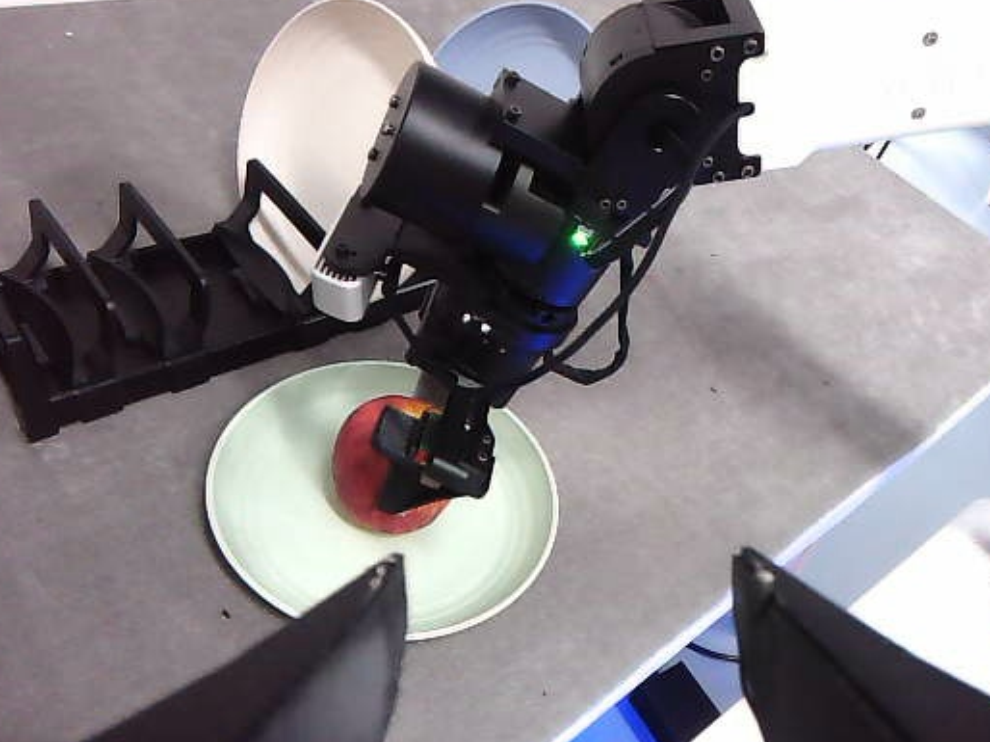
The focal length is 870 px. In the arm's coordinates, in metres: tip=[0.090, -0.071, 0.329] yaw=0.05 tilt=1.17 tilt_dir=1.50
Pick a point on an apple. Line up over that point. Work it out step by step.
Apple: pixel (380, 471)
Going straight down, the gripper lands: below the picture
Offset right in the picture ≈ -0.033 m
Offset up in the picture ≈ 0.232 m
Picture right, in the arm's axes = (cos(yaw), sin(yaw)) = (cos(0.05), sin(0.05)) = (0.999, 0.050)
Picture up, in the arm's axes = (-sin(yaw), cos(yaw)) = (-0.050, 0.999)
Move = offset right × picture right + offset up × picture up = -0.033 × (0.999, 0.050) + 0.232 × (-0.050, 0.999) = (-0.045, 0.230) m
Target = tip + move = (0.090, -0.071) + (-0.045, 0.230) = (0.045, 0.159) m
Distance to move = √((-0.045)² + 0.230²) = 0.234 m
Already lined up (within 0.02 m)? 0.234 ≥ 0.02, so no
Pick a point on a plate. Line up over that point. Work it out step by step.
Plate: pixel (501, 557)
Going straight down, the gripper lands: below the picture
Offset right in the picture ≈ 0.045 m
Offset up in the picture ≈ 0.229 m
Picture right, in the arm's axes = (cos(yaw), sin(yaw)) = (cos(0.05), sin(0.05)) = (0.999, 0.050)
Picture up, in the arm's axes = (-sin(yaw), cos(yaw)) = (-0.050, 0.999)
Move = offset right × picture right + offset up × picture up = 0.045 × (0.999, 0.050) + 0.229 × (-0.050, 0.999) = (0.034, 0.231) m
Target = tip + move = (0.090, -0.071) + (0.034, 0.231) = (0.124, 0.160) m
Distance to move = √(0.034² + 0.231²) = 0.233 m
Already lined up (within 0.02 m)? 0.233 ≥ 0.02, so no
